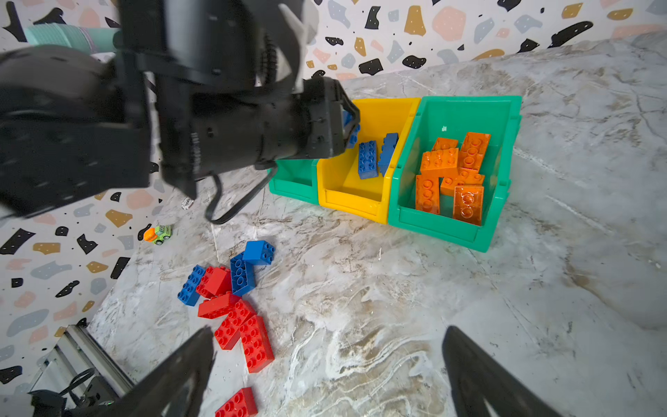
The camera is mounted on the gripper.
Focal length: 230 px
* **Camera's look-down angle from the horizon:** 53 deg
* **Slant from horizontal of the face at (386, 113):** 80 deg
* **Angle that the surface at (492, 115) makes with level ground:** 87 deg
